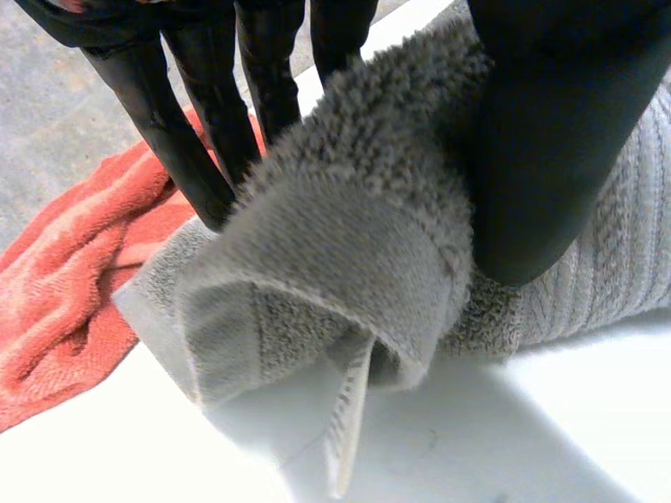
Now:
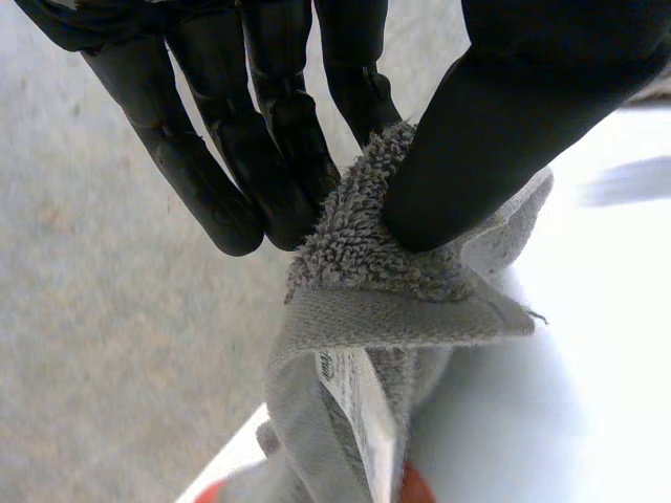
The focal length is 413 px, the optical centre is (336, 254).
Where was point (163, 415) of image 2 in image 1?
[76, 123]
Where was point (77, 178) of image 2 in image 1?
out of view
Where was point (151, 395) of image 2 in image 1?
[62, 95]
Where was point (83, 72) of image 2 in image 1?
out of view
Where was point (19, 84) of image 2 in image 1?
out of view
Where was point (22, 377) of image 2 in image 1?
out of view
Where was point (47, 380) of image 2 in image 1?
out of view
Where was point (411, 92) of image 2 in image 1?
out of view
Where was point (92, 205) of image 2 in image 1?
out of view
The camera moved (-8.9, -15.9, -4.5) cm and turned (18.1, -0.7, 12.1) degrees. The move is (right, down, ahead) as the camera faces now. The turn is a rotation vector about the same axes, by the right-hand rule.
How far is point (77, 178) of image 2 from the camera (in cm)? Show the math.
Same point in image 1: out of view, so can't triangulate
Estimated depth ≈ 54.0 cm
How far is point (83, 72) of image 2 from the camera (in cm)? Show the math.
Same point in image 1: out of view, so can't triangulate
Estimated depth ≈ 54.1 cm
